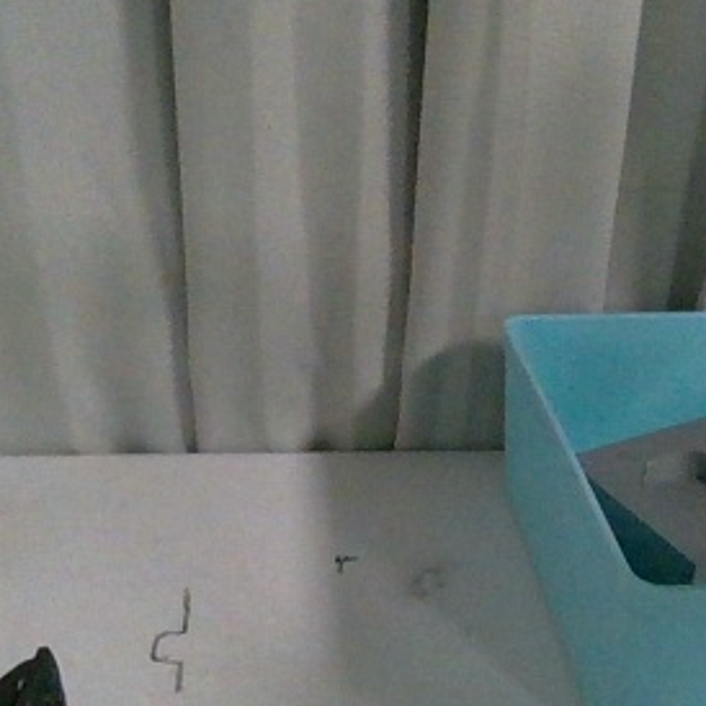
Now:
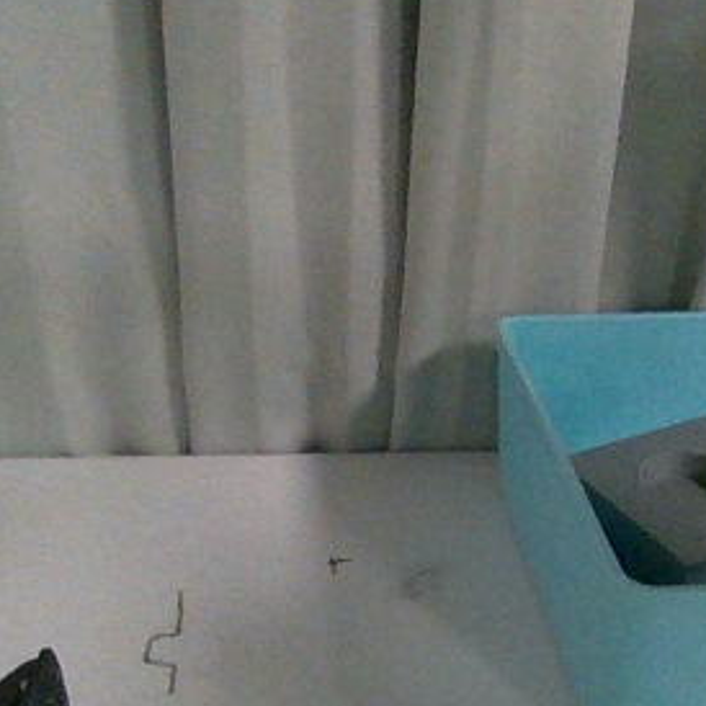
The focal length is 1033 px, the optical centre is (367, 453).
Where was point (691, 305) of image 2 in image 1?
[698, 305]
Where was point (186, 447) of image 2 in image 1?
[192, 445]
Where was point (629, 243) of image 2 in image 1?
[636, 244]
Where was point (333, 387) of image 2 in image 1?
[339, 386]
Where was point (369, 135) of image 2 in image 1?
[377, 134]
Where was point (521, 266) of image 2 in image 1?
[528, 266]
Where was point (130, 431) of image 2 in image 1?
[135, 429]
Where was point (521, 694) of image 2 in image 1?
[528, 693]
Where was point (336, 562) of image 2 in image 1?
[342, 561]
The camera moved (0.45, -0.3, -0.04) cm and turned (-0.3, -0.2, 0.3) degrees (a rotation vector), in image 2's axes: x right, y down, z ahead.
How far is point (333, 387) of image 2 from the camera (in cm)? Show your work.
Same point in image 1: (339, 386)
Lens distortion: small
Without the rotation = (339, 386) rotated by (0.3, 0.2, -0.3) degrees = (342, 381)
Disparity in x = 342 - 333 = 9 px, too small to triangulate
Depth by eye ≈ 59.9 cm
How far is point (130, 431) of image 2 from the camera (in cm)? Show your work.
Same point in image 1: (135, 429)
Lens distortion: small
Without the rotation = (135, 429) rotated by (0.3, 0.2, -0.3) degrees = (139, 425)
Disparity in x = 139 - 130 = 9 px, too small to triangulate
Depth by eye ≈ 61.3 cm
